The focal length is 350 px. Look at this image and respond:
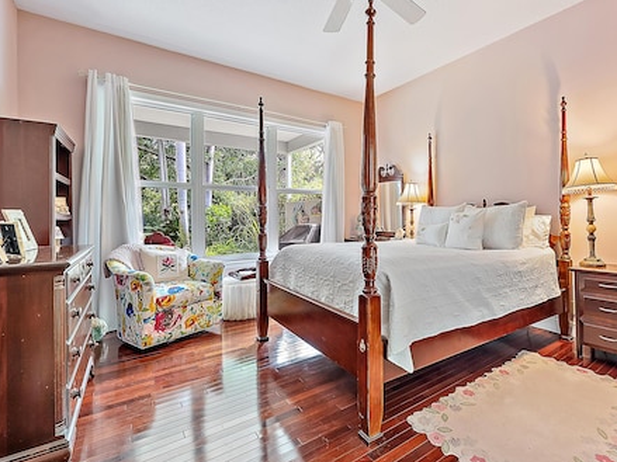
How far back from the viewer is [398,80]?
14.5 ft

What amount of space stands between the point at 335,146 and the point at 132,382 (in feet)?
11.5

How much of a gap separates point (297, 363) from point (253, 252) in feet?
7.22

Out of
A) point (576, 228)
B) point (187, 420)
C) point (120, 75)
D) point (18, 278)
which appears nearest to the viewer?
point (18, 278)

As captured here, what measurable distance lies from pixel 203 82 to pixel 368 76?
2.86m

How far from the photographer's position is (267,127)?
453cm

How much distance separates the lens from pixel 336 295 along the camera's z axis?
2153 mm

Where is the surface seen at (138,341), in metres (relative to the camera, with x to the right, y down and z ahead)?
(-1.29, 0.86, 3.04)

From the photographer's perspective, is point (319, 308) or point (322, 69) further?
point (322, 69)

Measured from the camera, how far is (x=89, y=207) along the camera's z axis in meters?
3.52

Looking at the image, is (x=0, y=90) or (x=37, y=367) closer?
(x=37, y=367)

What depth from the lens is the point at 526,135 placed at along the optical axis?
3096mm

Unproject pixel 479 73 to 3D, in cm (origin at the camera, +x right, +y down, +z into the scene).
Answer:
(189, -172, 348)

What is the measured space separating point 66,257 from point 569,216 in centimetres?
360

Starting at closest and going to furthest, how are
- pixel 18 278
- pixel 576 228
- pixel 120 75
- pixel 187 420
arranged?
pixel 18 278 → pixel 187 420 → pixel 576 228 → pixel 120 75

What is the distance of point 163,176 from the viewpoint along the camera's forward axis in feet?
13.5

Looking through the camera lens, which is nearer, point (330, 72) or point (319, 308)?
point (319, 308)

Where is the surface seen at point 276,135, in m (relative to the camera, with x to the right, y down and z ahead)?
(-0.38, -1.28, 4.65)

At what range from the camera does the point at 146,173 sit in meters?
4.04

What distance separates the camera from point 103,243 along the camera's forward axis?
11.7 feet

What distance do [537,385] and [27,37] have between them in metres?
4.84

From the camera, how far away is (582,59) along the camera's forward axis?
261 centimetres

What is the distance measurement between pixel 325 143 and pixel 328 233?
4.14ft
